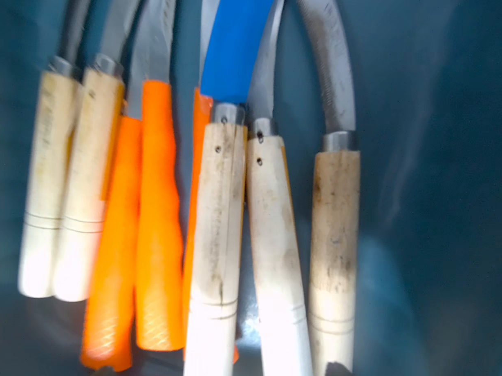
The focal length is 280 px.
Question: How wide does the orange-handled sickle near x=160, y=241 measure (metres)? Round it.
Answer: 0.02 metres.

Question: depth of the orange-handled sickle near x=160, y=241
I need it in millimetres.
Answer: 160 millimetres.

